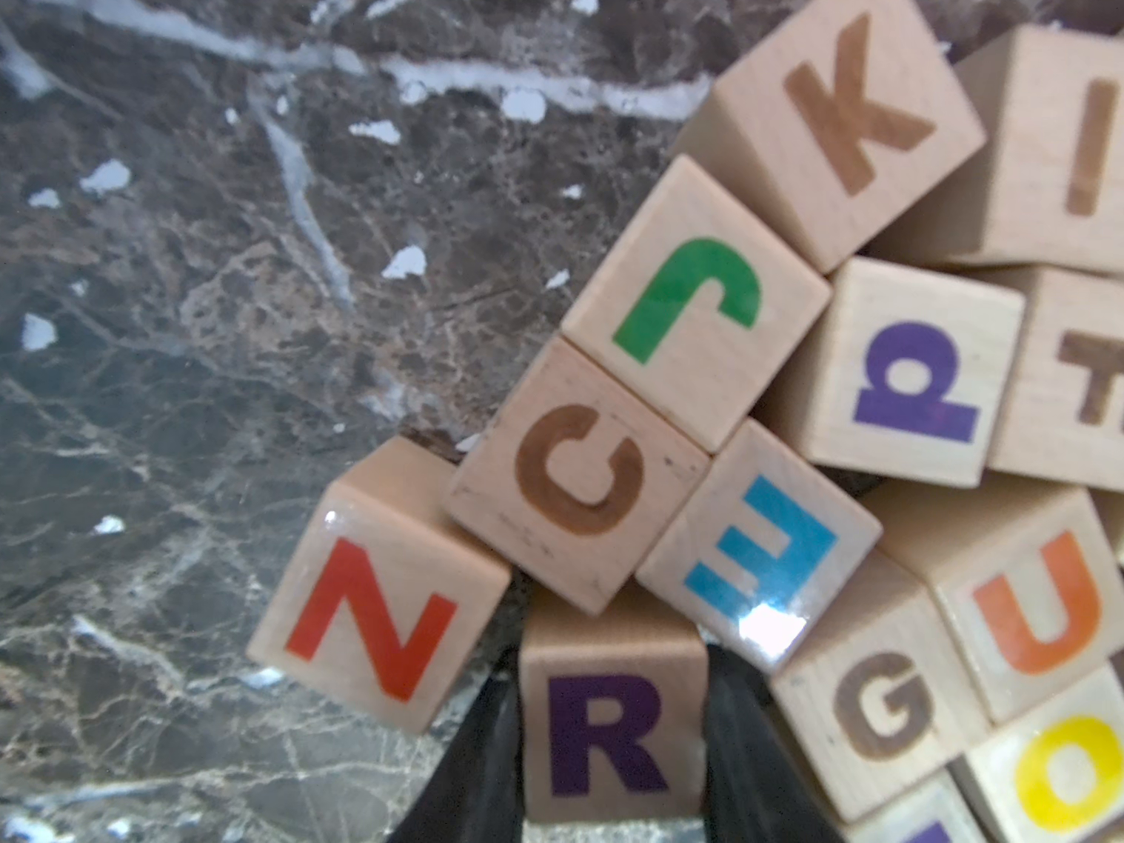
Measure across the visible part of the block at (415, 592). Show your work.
Physical span ~ 2.9 cm
Opposite edges: (302, 535), (484, 627)
Apparent span = sqrt((484 - 302)**2 + (627 - 535)**2) = 204 px
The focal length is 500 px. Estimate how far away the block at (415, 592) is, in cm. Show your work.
Distance from the camera = focal length * physical span / apparent span = 500 * 2.9 / 204 = 7.1 cm
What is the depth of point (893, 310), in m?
0.07
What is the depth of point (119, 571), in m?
0.10
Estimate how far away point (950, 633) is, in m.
0.08
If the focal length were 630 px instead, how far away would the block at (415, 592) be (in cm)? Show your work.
Distance from the camera = focal length * physical span / apparent span = 630 * 2.9 / 204 = 9.0 cm
